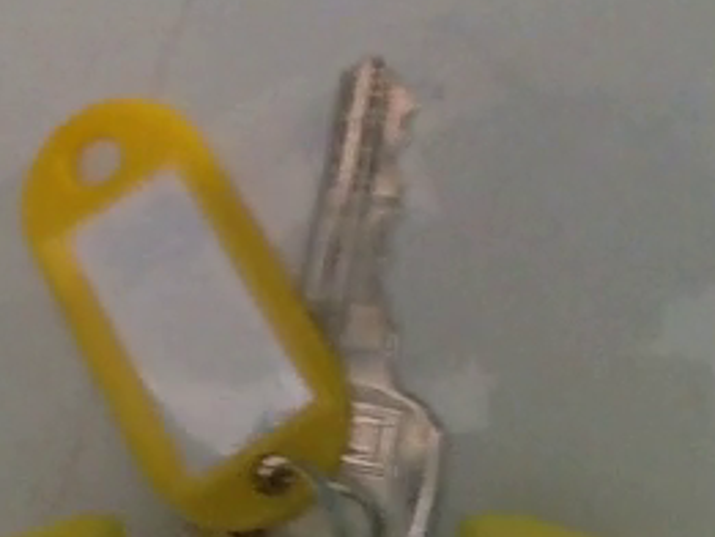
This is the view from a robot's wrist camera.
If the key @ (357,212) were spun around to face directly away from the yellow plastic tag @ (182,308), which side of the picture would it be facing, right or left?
Right.
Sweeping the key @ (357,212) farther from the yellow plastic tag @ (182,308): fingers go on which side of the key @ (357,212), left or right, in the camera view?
Left.
